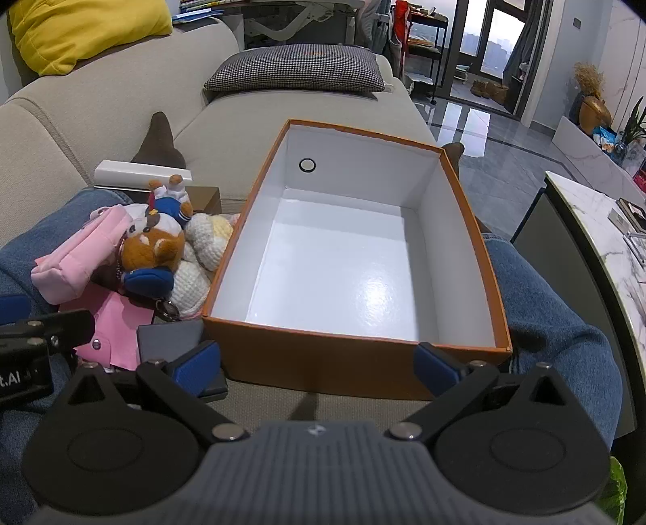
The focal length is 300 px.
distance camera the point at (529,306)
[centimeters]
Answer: 23.2 cm
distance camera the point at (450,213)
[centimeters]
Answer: 31.3 cm
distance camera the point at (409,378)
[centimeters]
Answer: 21.5 cm
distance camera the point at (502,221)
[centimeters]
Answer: 118.5 cm
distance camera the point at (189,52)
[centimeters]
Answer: 63.0 cm
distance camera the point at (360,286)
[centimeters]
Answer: 33.5 cm
